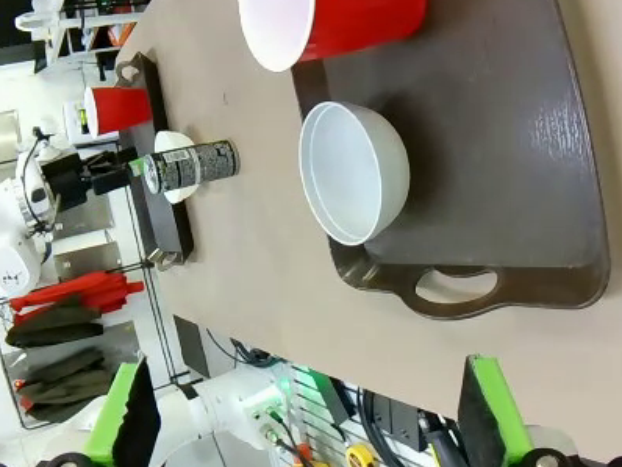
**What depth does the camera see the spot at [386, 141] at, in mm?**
The depth is 395 mm.

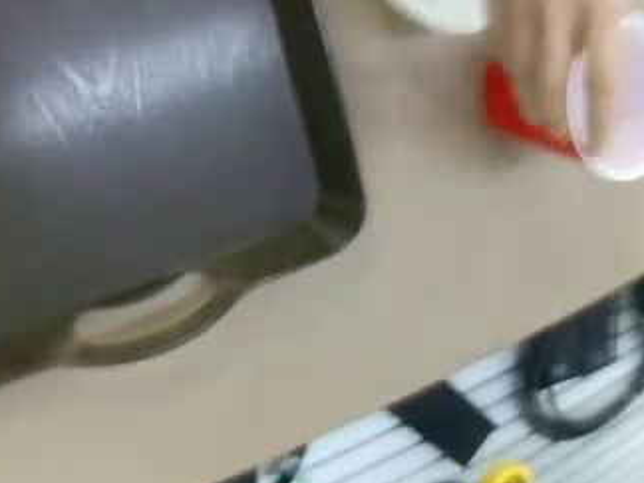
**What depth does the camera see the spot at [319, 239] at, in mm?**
The depth is 430 mm.

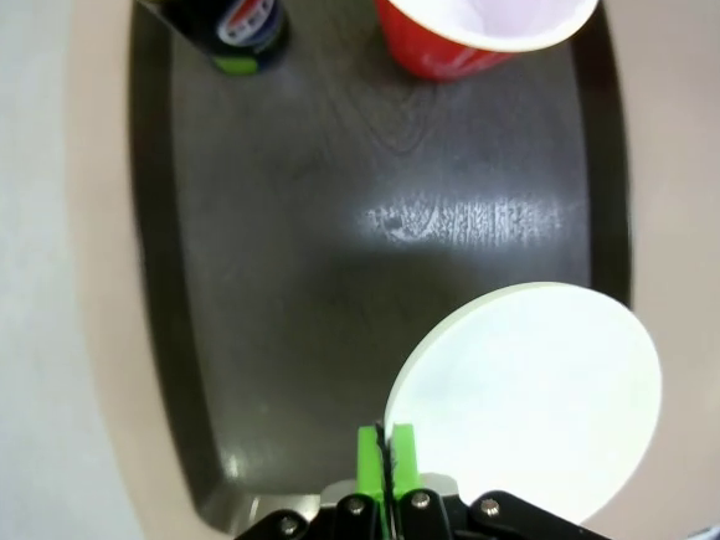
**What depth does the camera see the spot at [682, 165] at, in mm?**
The depth is 279 mm.

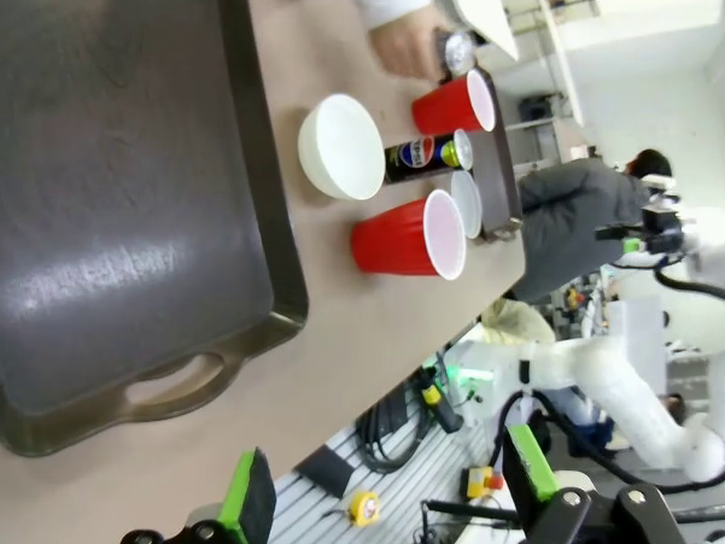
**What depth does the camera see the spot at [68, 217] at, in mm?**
The depth is 255 mm.

